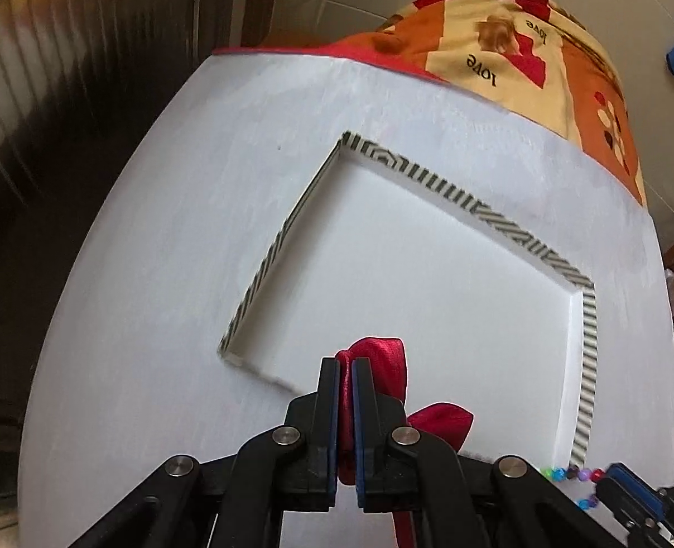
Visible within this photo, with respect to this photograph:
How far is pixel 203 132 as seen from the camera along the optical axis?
0.297 meters

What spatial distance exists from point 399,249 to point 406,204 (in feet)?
0.176

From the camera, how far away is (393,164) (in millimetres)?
307

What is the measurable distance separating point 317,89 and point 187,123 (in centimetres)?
13.8

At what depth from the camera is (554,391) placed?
0.285 metres

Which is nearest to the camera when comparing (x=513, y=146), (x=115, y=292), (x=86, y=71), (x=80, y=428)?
(x=80, y=428)

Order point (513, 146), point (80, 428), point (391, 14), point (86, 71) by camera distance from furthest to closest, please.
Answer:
point (391, 14) → point (513, 146) → point (86, 71) → point (80, 428)

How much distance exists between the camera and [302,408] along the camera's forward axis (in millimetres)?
97

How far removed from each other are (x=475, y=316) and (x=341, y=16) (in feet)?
2.087

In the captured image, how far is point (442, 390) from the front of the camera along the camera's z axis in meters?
0.257

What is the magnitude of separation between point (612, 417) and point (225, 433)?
1.418 ft

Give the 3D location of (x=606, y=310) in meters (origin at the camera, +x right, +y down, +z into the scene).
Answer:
(0.367, 0.049, 0.361)

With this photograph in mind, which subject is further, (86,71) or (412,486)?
(86,71)

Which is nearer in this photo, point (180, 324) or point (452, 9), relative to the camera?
point (180, 324)

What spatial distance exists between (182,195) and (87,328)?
0.135 m

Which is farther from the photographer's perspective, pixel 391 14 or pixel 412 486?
pixel 391 14

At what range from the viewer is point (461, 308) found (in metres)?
0.294

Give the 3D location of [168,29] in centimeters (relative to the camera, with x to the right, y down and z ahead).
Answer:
(-24.1, -34.6, 35.2)

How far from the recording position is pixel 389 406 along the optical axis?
100 millimetres

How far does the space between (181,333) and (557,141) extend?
48.0cm

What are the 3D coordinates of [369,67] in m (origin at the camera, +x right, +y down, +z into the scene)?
(0.034, -0.228, 0.330)

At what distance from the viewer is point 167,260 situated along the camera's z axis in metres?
0.242

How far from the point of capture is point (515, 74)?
36.8cm
